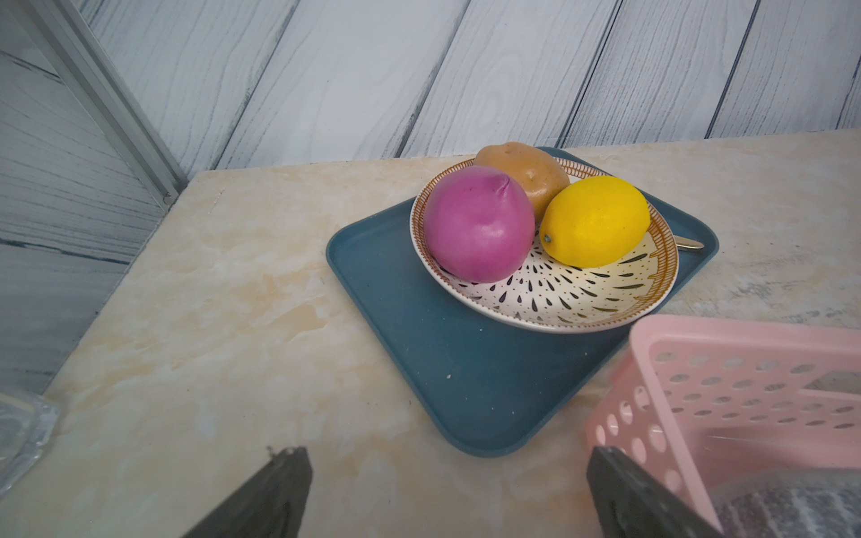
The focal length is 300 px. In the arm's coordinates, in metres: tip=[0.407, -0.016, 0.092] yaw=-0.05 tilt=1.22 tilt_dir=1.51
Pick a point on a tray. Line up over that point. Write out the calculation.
Tray: pixel (465, 373)
Where the gripper would land: (433, 496)
Error right in the image ~ 0.021 m
Error up in the image ~ 0.062 m
Image right, in the arm's axes = (cos(yaw), sin(yaw)) = (cos(-0.05), sin(-0.05)) = (0.999, -0.050)
Image up, in the arm's axes = (-sin(yaw), cos(yaw)) = (0.050, 0.999)
Move = error right * image right + error up * image up = 0.021 * (0.999, -0.050) + 0.062 * (0.050, 0.999) = (0.024, 0.061) m
New position = tip + move = (0.407, -0.016) + (0.024, 0.061) = (0.431, 0.045) m
Distance to move = sqrt(0.024**2 + 0.061**2) = 0.066 m
Lined up already (within 0.02 m)? 0.066 >= 0.02, so no
